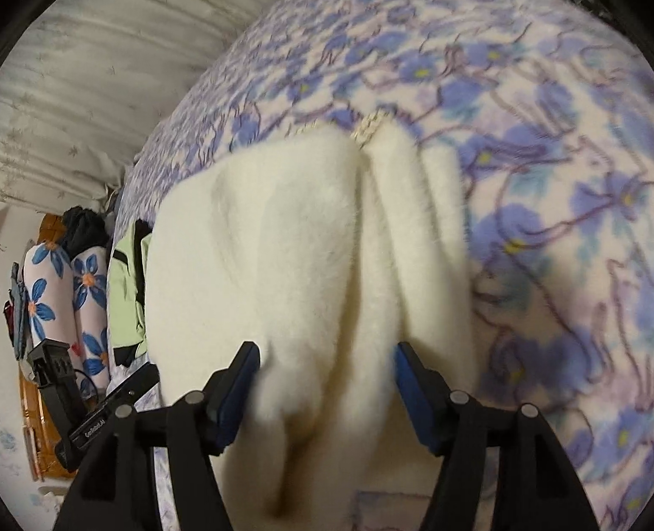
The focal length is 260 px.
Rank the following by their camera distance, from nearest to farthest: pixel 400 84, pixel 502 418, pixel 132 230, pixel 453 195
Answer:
pixel 502 418 → pixel 453 195 → pixel 400 84 → pixel 132 230

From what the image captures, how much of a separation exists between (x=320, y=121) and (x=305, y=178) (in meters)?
0.14

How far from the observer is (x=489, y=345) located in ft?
0.42

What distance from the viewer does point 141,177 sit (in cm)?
73.1

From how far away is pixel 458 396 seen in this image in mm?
72

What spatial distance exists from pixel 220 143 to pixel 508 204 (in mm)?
417

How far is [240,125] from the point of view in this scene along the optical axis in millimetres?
356

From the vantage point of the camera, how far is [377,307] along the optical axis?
12.7 cm

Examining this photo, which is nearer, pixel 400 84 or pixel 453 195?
pixel 453 195

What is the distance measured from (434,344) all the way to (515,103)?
199 mm

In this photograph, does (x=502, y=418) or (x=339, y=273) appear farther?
(x=339, y=273)

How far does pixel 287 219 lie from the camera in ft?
0.48

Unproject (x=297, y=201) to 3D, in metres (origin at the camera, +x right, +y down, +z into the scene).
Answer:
(-0.018, -0.038, 0.151)

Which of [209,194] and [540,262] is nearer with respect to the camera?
[540,262]

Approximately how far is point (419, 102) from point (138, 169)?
1.10m

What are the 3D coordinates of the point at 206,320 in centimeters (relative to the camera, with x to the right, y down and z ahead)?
(-8.9, 4.0, 17.5)

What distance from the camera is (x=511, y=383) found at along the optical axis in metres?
0.11

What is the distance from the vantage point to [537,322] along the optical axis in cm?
11.5

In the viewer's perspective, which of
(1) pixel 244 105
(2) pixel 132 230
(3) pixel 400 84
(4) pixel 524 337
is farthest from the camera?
(2) pixel 132 230

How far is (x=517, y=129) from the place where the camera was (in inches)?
5.38

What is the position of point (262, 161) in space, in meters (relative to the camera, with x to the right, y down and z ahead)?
(-0.051, -0.084, 0.193)

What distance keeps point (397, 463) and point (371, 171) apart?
181mm

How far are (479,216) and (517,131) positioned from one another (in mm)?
81
